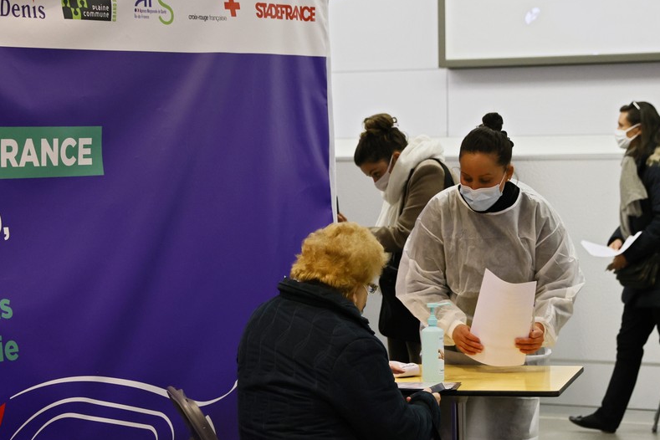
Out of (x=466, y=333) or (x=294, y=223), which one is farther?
(x=294, y=223)

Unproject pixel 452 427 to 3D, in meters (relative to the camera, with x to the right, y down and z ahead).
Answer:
(0.38, 0.65, 4.11)

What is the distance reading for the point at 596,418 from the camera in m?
7.06

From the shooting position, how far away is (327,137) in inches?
197

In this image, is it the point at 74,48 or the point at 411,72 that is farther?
the point at 411,72

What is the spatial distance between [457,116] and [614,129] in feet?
3.38

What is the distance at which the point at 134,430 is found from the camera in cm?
422

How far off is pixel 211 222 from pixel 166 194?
8.7 inches

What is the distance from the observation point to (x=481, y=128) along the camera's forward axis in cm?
430

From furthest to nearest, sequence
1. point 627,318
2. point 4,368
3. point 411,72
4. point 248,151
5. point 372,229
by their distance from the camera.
point 411,72 → point 627,318 → point 372,229 → point 248,151 → point 4,368

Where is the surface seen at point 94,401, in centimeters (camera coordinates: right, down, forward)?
(-73, 56, 411)

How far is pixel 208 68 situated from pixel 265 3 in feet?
1.16

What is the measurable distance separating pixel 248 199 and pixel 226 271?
0.89 feet

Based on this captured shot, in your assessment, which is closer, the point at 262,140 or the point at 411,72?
the point at 262,140

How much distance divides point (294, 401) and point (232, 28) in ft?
5.44

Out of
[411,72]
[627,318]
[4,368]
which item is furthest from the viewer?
[411,72]

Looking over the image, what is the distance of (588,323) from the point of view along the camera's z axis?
7.79 meters

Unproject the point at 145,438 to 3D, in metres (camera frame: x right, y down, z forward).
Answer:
(-0.60, 0.70, 4.25)

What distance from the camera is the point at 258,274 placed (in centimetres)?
468

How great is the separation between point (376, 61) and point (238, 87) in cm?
411

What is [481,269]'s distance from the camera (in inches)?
170

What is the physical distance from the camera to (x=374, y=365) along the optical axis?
3352mm

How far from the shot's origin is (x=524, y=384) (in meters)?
3.86
